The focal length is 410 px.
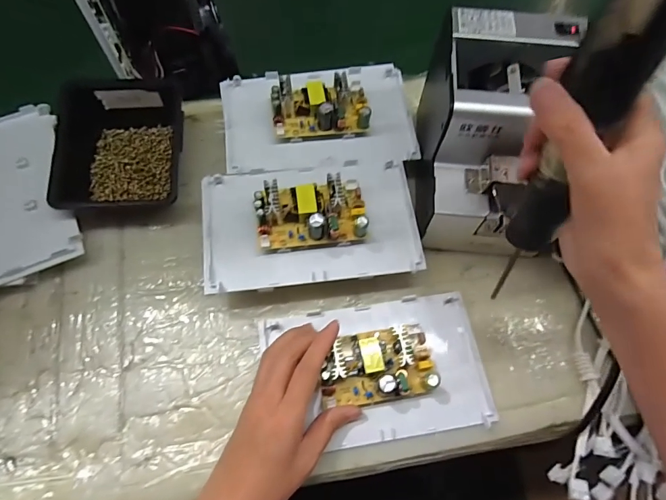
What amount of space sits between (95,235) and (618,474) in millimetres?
544

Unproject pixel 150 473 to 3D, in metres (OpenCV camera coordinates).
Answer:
(-0.151, 0.185, 0.336)

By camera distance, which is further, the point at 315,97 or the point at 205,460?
the point at 315,97

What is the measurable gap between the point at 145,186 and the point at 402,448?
1.184ft

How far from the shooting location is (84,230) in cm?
41.5

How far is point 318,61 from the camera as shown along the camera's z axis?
3.159 feet

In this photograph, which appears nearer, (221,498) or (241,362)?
(221,498)

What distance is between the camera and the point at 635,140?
0.801ft

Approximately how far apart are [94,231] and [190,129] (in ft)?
0.511

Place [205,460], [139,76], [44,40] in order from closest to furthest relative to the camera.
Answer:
[205,460] < [139,76] < [44,40]

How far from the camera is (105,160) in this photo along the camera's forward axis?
17.32 inches

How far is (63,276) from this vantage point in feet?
1.325

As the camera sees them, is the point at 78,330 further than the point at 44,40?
No

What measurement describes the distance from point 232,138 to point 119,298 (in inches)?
7.73

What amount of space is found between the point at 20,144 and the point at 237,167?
0.785 ft

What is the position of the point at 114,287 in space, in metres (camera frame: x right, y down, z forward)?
(-0.217, 0.037, 0.403)

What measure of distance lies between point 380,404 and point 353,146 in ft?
0.827

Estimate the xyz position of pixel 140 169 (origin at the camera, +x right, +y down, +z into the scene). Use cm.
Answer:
(-20.7, -8.7, 43.7)

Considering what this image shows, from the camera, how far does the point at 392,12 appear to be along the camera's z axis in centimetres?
92.7

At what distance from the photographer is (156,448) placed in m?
0.344

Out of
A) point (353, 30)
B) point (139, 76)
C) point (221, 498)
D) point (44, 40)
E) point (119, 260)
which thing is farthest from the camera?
point (353, 30)

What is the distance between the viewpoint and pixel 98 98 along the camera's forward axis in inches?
16.96

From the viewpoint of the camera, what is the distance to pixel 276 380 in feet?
1.051
